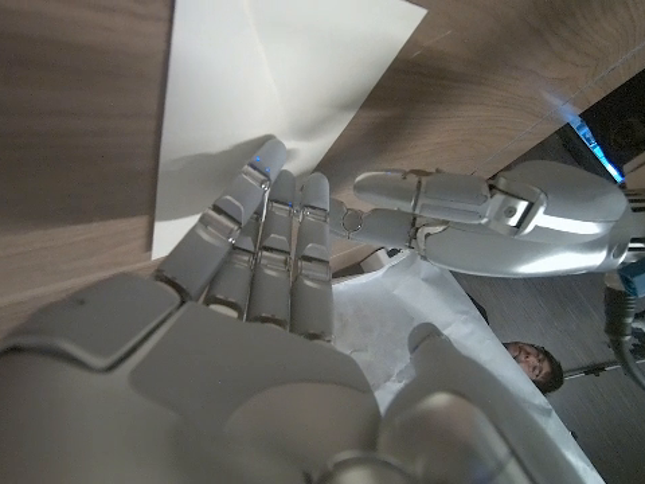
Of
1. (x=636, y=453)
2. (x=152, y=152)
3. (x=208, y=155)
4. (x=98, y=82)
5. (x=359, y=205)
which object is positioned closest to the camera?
(x=98, y=82)

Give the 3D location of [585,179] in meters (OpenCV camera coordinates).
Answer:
(0.108, -0.024, 0.138)

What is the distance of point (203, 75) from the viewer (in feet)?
0.340

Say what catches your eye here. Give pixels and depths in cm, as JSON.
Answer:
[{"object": "envelope", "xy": [286, 81], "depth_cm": 12.9}]

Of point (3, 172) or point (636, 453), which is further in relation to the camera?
point (636, 453)

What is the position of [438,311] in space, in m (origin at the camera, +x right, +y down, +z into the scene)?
(0.296, 0.168, 0.809)

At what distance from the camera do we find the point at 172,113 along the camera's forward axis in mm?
108

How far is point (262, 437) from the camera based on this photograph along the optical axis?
0.054 metres

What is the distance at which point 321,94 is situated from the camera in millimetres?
149

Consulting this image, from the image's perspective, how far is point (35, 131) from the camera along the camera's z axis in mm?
85

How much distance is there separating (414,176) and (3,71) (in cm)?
14.1

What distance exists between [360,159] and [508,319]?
2178 millimetres

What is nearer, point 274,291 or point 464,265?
point 274,291

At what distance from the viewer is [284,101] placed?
0.138 metres

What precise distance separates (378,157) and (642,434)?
258.2 cm

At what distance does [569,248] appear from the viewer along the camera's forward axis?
0.160 metres

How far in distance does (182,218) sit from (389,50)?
5.36 inches

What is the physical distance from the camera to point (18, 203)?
0.329 ft
